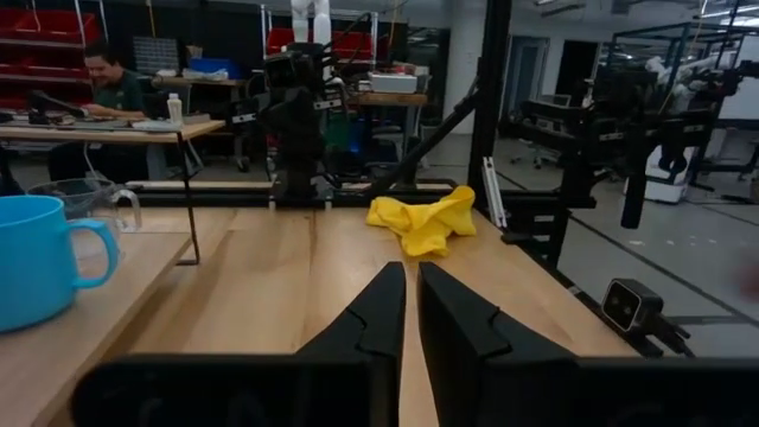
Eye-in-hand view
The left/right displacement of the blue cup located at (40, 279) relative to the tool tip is 29 cm left.
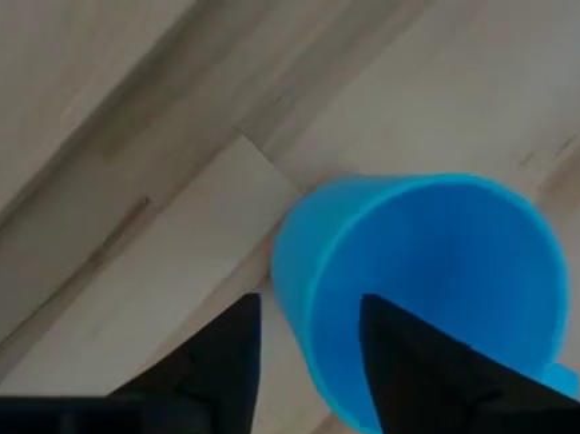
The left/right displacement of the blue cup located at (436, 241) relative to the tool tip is 6 cm right.
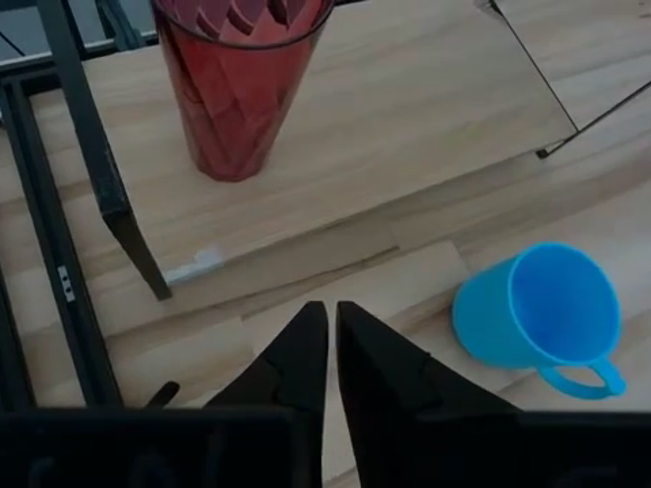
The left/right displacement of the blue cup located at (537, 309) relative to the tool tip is 20 cm right.
